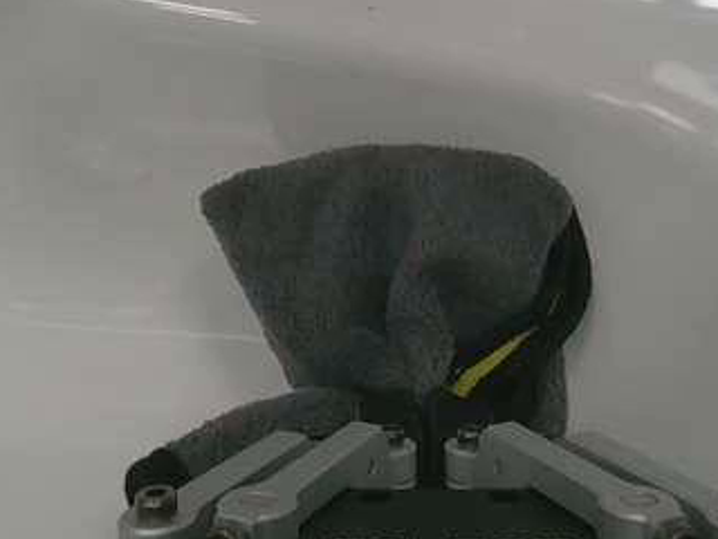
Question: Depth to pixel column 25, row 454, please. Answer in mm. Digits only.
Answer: 287

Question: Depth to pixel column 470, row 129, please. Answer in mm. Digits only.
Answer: 239

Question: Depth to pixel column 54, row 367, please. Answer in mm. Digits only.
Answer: 302

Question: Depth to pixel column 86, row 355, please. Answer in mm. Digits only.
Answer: 303

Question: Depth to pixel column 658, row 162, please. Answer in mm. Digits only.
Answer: 220

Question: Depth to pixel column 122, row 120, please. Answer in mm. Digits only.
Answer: 265

